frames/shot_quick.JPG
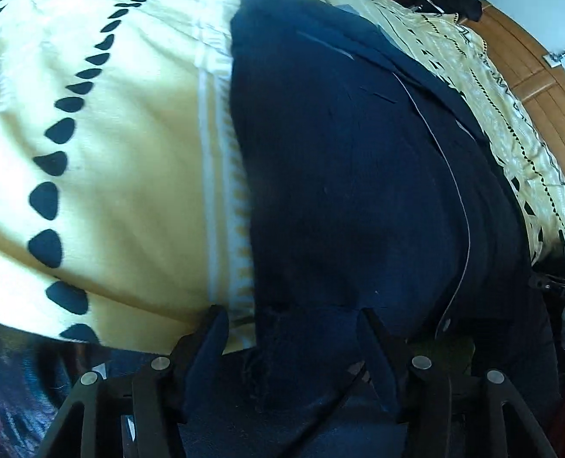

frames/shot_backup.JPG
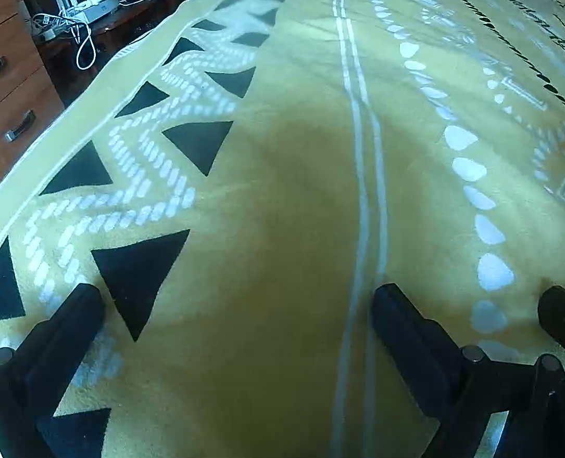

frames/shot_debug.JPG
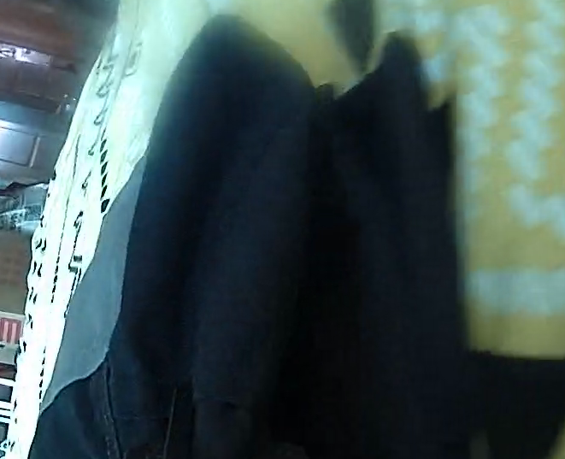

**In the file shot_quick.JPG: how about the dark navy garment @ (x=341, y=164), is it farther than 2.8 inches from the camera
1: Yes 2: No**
1

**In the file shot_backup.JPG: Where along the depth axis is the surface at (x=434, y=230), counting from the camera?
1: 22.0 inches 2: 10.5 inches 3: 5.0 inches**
3

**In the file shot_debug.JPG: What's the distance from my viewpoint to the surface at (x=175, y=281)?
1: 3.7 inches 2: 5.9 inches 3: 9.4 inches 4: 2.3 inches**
2

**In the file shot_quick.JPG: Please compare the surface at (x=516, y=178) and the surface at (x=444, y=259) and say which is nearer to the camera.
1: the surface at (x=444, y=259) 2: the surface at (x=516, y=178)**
1

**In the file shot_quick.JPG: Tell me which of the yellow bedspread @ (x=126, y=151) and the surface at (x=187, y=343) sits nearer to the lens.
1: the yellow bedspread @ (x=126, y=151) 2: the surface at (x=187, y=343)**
2

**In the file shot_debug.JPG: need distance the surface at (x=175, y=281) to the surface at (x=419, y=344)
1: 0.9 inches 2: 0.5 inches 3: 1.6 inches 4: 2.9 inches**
4

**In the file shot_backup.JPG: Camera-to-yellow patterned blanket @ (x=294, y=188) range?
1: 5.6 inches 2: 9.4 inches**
1

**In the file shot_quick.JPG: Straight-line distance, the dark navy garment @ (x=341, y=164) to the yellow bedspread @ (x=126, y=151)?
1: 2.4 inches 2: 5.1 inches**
2

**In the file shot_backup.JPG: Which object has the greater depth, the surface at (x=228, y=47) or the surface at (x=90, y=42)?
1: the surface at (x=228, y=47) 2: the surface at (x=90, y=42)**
2

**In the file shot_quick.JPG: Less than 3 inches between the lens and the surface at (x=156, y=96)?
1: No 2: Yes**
1

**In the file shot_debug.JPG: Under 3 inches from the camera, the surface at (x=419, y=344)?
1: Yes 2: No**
2

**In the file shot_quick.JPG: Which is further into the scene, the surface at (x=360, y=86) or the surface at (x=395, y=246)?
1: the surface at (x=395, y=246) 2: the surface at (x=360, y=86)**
2

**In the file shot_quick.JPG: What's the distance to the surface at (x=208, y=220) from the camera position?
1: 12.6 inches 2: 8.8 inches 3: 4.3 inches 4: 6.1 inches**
3

